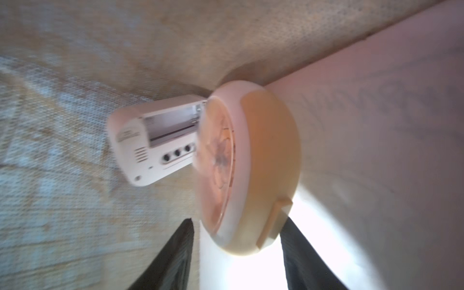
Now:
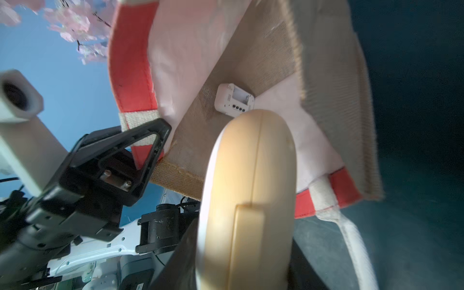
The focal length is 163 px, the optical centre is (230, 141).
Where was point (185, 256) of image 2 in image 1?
on the gripper
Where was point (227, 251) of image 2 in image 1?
moved
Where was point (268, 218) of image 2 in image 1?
moved
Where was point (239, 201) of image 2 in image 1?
moved
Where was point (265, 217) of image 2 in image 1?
moved
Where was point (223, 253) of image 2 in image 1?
moved
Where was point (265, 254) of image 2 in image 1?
moved
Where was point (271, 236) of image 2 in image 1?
moved
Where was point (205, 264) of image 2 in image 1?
moved
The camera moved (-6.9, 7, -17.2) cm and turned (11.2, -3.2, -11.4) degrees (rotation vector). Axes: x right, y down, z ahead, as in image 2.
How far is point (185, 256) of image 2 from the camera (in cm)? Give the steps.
Match in image 1: it moves with the camera, so can't triangulate
Depth by eye ≈ 6.8 cm
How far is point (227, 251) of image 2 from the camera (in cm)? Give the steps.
Match in image 1: it moved, so can't triangulate
Depth by eye ≈ 6.2 cm
